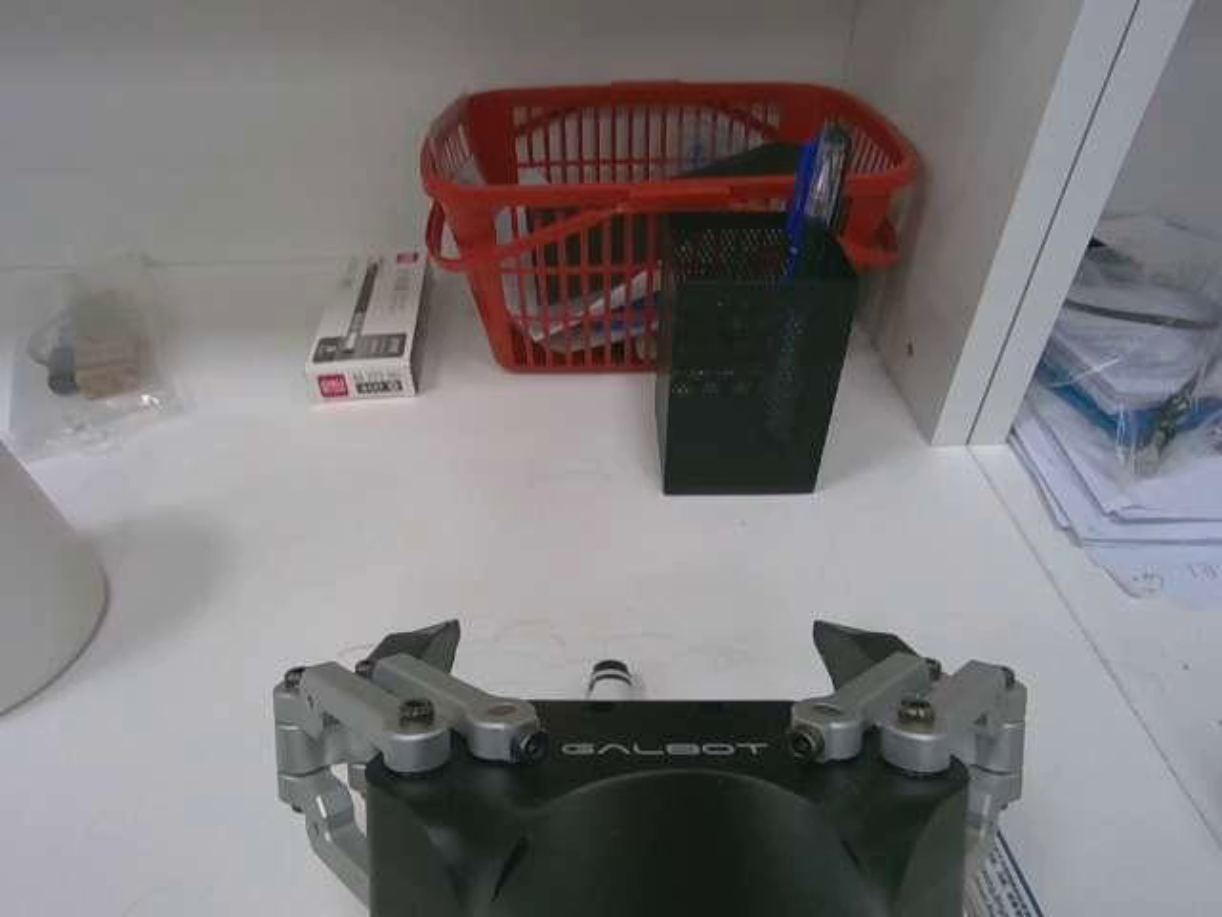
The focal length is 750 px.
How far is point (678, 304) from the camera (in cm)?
28.9
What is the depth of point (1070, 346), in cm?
37.0
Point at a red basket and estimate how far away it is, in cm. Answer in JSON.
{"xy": [537, 249], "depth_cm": 36.6}
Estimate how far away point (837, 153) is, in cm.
29.8
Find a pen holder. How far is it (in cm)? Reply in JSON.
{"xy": [753, 342], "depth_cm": 29.9}
